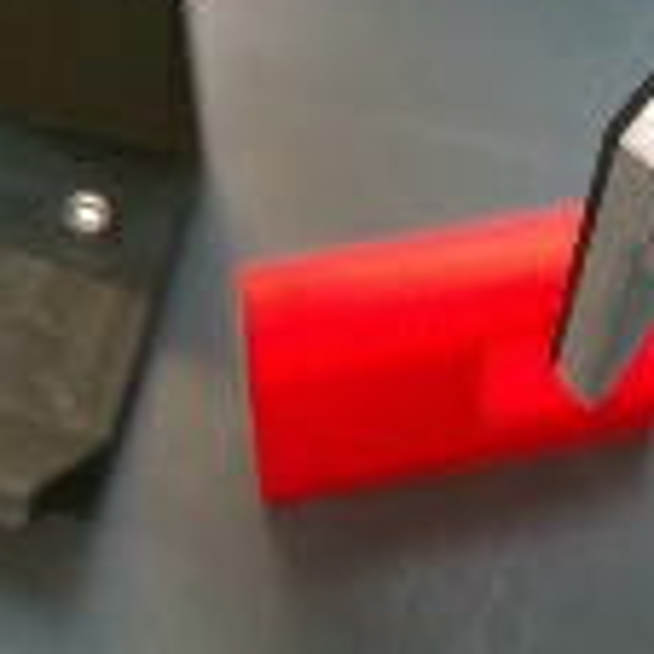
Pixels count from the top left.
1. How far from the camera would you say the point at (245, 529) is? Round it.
around 0.22 m
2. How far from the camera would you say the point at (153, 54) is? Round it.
around 0.23 m
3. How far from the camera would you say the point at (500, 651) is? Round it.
around 0.20 m
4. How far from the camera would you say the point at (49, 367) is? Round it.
around 0.23 m
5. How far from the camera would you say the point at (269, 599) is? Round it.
around 0.21 m
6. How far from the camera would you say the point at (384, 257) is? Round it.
around 0.18 m
